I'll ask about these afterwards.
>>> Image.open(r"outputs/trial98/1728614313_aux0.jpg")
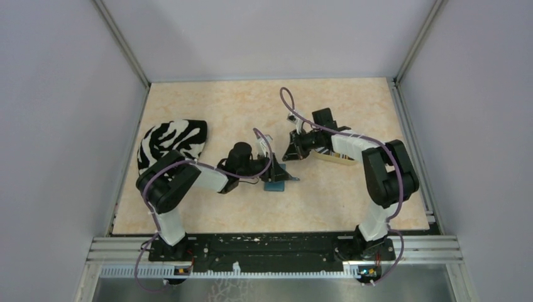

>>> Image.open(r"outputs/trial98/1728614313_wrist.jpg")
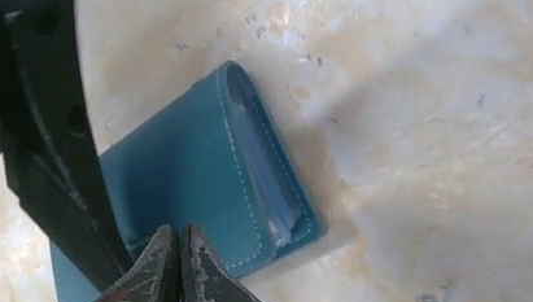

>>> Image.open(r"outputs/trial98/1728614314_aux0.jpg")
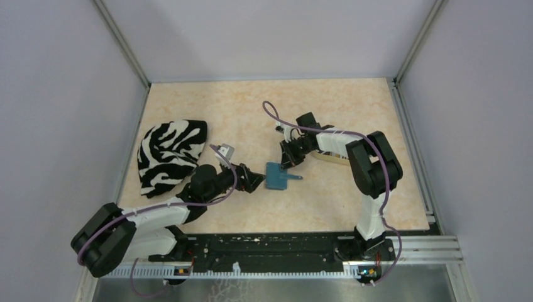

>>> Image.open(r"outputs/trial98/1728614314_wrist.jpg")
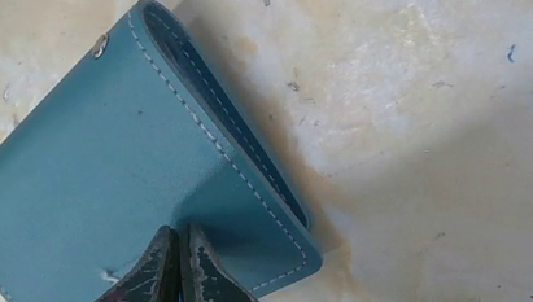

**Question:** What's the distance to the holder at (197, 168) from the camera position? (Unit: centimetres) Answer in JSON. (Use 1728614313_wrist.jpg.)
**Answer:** {"value_cm": 20}

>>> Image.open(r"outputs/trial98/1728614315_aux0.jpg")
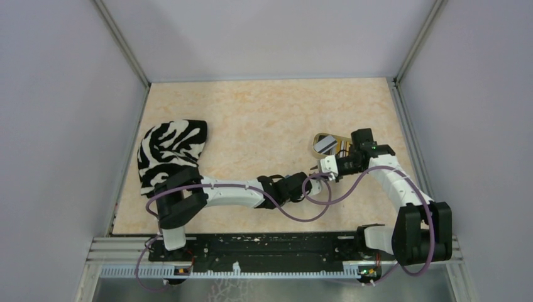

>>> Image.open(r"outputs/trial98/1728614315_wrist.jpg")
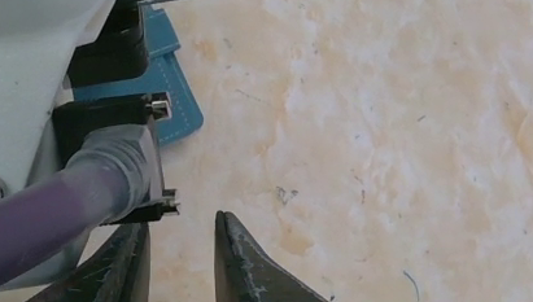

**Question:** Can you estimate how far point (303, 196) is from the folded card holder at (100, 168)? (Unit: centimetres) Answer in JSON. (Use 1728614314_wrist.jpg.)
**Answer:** {"value_cm": 5}

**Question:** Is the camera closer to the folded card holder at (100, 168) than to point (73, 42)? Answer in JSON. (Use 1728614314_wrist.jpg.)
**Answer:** {"value": true}

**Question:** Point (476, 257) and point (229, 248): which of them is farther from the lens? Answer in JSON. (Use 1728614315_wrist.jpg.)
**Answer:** {"value": "point (476, 257)"}

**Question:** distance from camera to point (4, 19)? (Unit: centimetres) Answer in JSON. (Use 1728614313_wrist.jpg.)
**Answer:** {"value_cm": 13}

